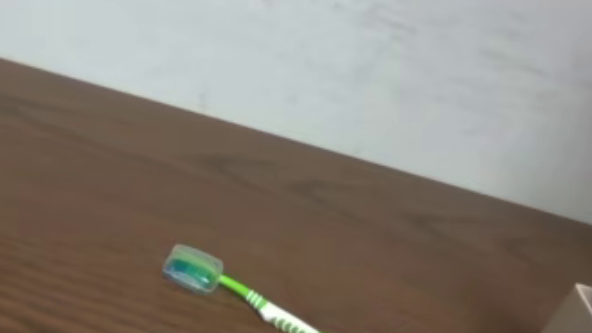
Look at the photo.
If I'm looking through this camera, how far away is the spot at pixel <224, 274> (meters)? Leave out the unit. 0.390
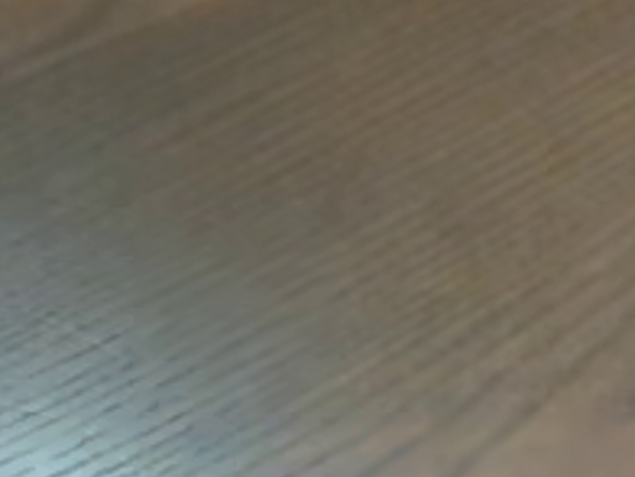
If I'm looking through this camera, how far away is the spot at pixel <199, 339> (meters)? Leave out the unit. 0.297
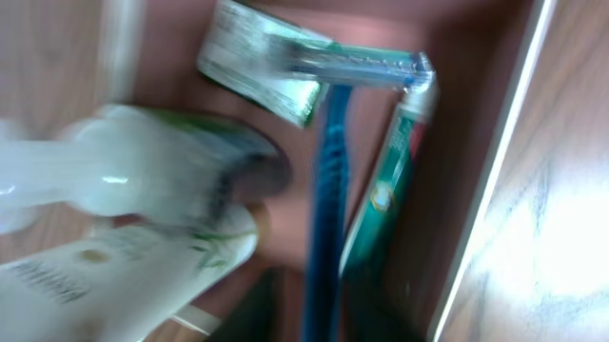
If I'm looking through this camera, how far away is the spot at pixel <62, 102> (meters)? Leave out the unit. 0.303
